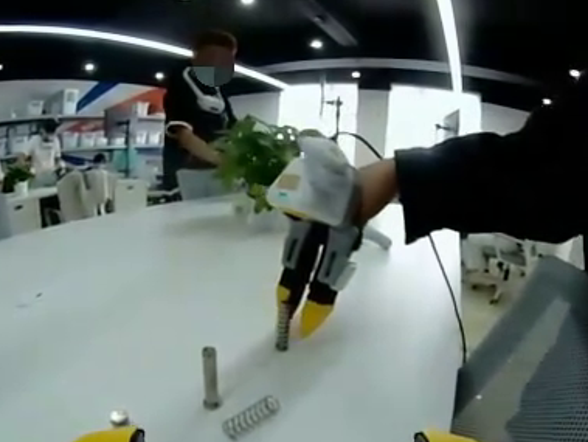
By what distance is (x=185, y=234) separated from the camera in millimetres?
862

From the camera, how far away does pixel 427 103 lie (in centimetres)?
479.9

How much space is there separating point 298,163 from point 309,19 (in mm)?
4404

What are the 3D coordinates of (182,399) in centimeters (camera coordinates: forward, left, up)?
(24.8, 10.1, -15.5)

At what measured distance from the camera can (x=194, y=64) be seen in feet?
4.745

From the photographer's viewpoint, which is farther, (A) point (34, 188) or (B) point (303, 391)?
(A) point (34, 188)

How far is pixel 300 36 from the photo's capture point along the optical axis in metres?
4.339

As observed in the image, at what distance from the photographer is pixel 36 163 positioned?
2982 millimetres

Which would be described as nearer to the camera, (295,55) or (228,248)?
(228,248)

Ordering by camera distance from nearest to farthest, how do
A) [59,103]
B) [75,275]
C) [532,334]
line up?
[532,334], [75,275], [59,103]

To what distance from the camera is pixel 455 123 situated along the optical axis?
114.86 inches

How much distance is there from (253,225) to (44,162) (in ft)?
11.785

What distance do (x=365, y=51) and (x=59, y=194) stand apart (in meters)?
4.508

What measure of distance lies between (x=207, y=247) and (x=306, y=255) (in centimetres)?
44.5

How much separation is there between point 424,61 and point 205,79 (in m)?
4.124

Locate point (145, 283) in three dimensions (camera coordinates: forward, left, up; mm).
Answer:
(509, 252, -97)

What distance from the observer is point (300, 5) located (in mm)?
3434

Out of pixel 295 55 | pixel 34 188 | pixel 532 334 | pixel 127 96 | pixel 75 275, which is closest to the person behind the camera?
pixel 532 334

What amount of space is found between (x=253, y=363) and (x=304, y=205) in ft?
0.558

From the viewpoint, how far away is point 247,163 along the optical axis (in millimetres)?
875

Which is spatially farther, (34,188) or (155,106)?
(155,106)

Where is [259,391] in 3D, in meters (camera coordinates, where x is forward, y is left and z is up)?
(0.270, 0.032, -0.155)

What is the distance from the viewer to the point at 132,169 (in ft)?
13.609
